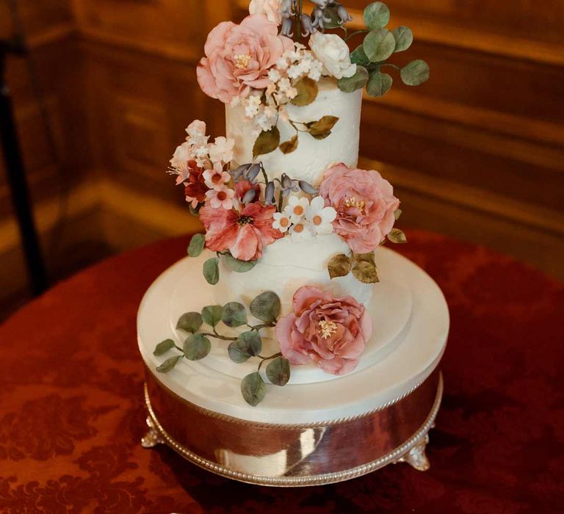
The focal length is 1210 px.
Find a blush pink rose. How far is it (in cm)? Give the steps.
Location: (324, 330)
Edge pixels: (277, 321), (368, 339)
Size in pixels = √((368 - 277)² + (339 - 321)²) = 93 px
Actual size ≈ 11.5 cm
Distance from the camera = focal length × actual size / size in pixels = 1210 × 11.5 / 93 = 149.6 cm
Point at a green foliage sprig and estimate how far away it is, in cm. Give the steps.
Location: (236, 342)
Edge pixels: (158, 344), (288, 361)
Size in pixels = √((288 - 158)² + (361 - 344)²) = 131 px
Actual size ≈ 16.7 cm
Distance from the camera = focal length × actual size / size in pixels = 1210 × 16.7 / 131 = 154.3 cm
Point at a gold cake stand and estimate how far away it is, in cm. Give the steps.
Location: (295, 440)
Edge pixels: (143, 438), (427, 438)
Size in pixels = 427 - 143 = 284 px
Actual size ≈ 36.3 cm
Distance from the camera = focal length × actual size / size in pixels = 1210 × 36.3 / 284 = 154.7 cm
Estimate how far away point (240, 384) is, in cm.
153.3
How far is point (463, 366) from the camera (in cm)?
181.0
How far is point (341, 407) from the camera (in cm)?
149.6
